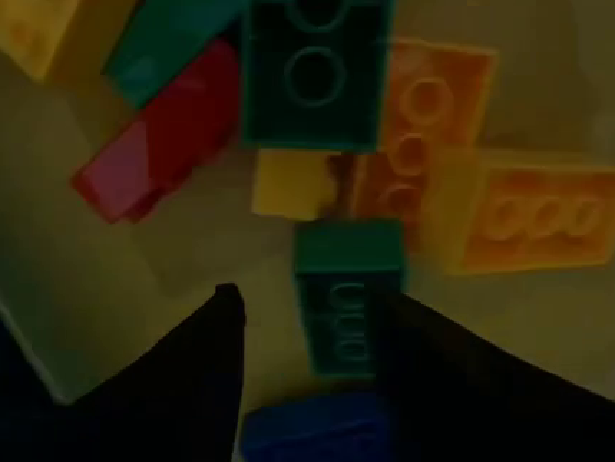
[request] Which of the yellow brick near (526,211) or the green block near (195,2) sits with a smaller gap to the image's upper border?
[reply] the green block
[request] From the camera's view, which side of the gripper is the yellow brick near (526,211) not on, right or left?
[reply] left
[request] A horizontal scan of the image sees the yellow brick near (526,211) before the green block near (195,2). At which edge, right or left, does the scan finish?
[reply] left
